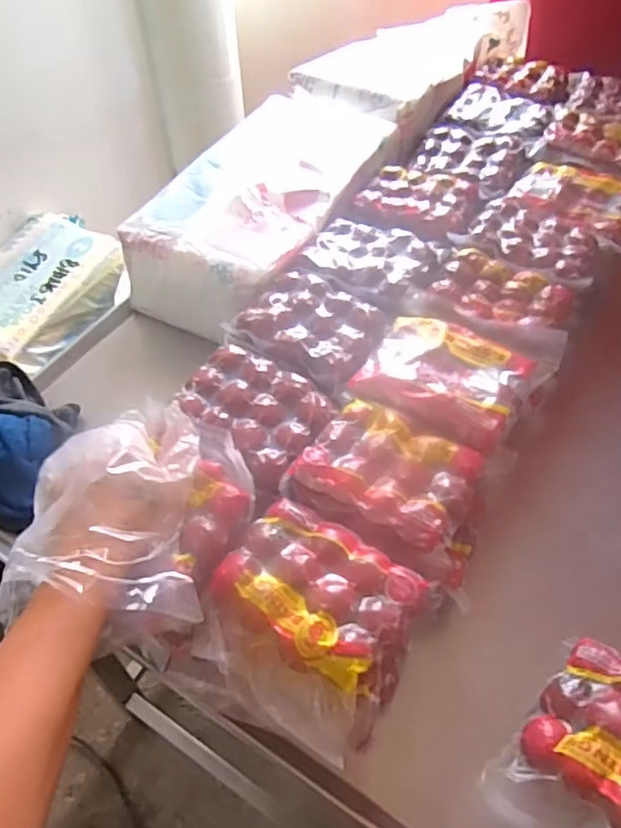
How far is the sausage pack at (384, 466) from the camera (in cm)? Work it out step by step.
Endpoints: (307, 446), (462, 524)
Real span ≈ 12.9 cm
Apparent span = sqrt((462 - 307)^2 + (524 - 446)^2) = 174 px
Focal length ≈ 620 px
Depth = focal length * real span / apparent span = 620 * 12.9 / 174 = 46.0 cm
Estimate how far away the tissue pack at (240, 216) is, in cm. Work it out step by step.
Endpoints: (335, 102), (141, 314)
Real span ≈ 33.7 cm
Apparent span = sqrt((335 - 141)^2 + (314 - 102)^2) = 287 px
Depth = focal length * real span / apparent span = 620 * 33.7 / 287 = 72.8 cm
